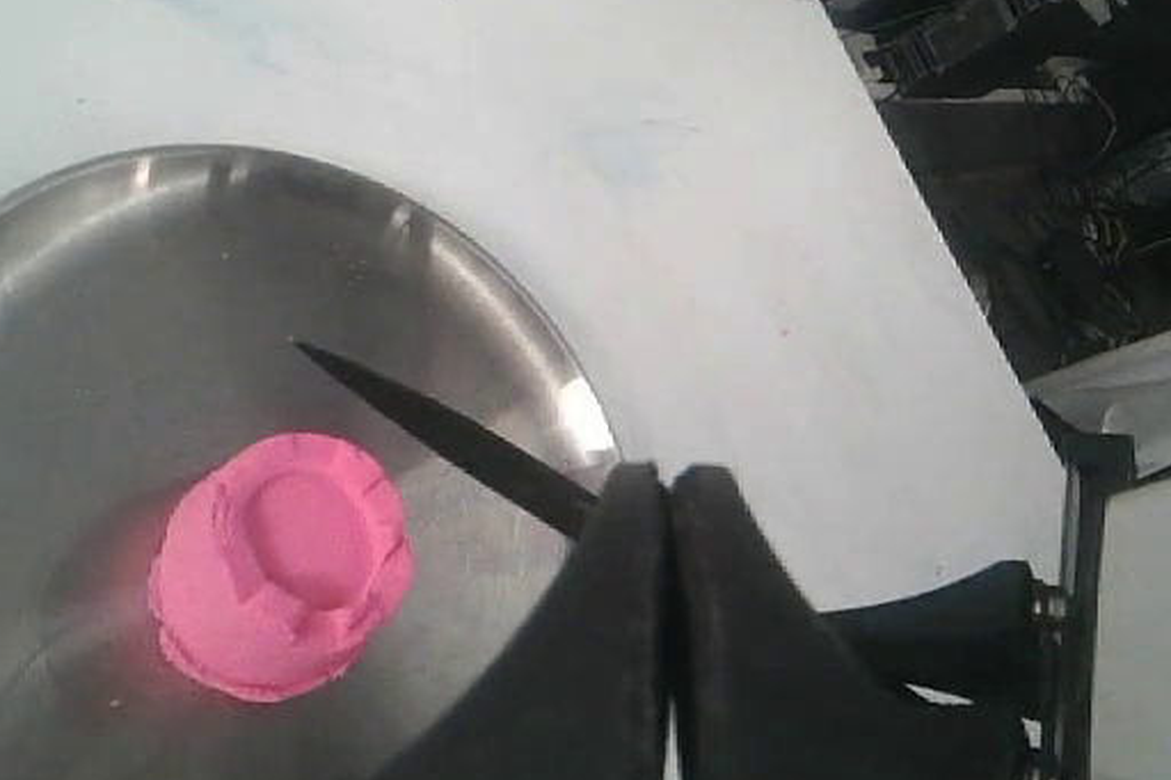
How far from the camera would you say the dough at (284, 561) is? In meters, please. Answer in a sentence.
Looking through the camera, the dough at (284, 561) is about 0.314 meters away.

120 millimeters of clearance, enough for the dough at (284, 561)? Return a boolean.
true

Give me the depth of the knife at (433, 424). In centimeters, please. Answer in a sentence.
The knife at (433, 424) appears at a camera distance of 39.9 centimeters.

